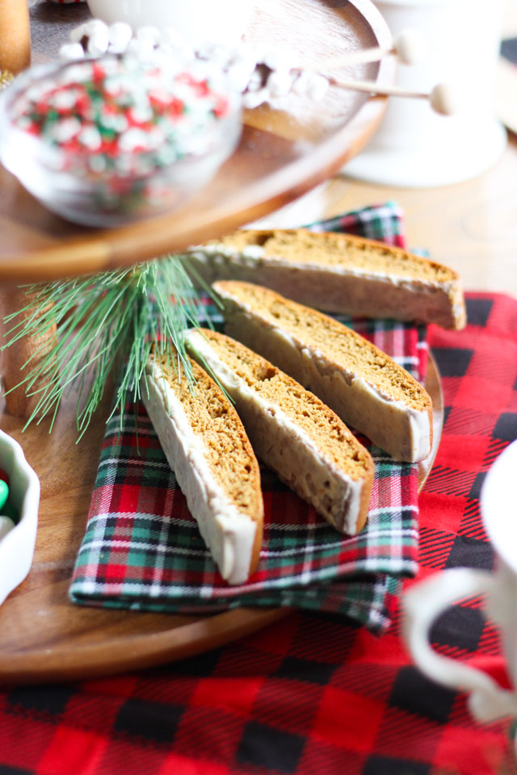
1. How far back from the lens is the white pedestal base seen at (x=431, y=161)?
28 in
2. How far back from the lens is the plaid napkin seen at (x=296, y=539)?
18 in
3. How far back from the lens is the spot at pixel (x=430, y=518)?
19 in
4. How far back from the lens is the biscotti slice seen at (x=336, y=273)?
21 in
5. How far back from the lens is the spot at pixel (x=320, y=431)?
18 in
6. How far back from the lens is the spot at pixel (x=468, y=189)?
28 in
